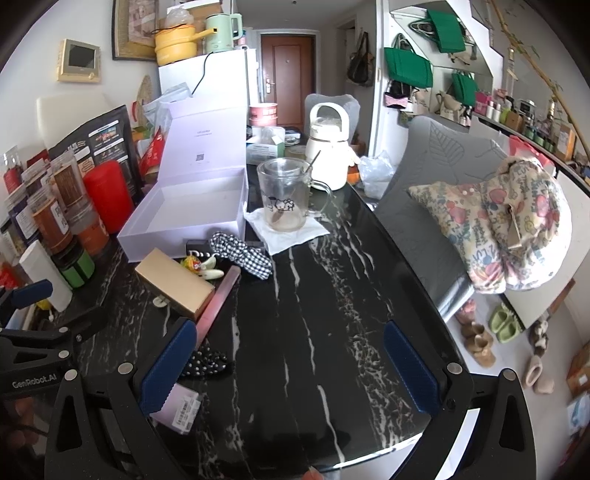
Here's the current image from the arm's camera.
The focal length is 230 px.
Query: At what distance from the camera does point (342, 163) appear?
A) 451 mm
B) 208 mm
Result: A) 451 mm
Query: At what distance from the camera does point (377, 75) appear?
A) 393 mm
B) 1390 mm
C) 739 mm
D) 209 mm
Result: B) 1390 mm
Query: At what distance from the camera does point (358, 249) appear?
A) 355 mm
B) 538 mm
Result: A) 355 mm
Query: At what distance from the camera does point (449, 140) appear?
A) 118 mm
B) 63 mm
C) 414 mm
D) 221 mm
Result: C) 414 mm
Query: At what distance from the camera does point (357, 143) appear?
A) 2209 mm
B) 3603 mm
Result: A) 2209 mm
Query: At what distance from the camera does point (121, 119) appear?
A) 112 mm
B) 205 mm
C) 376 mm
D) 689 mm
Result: C) 376 mm
